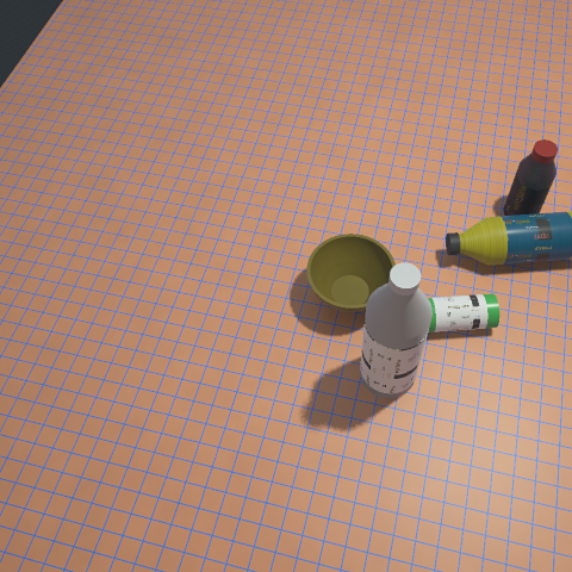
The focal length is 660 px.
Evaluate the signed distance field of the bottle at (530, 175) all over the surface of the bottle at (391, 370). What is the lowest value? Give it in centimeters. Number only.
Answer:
26.8
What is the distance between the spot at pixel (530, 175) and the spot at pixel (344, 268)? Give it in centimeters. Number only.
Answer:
27.3
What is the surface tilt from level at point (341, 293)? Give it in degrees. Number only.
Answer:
0
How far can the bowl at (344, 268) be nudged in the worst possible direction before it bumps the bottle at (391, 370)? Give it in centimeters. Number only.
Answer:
3.3
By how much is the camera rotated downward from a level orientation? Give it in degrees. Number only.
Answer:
58
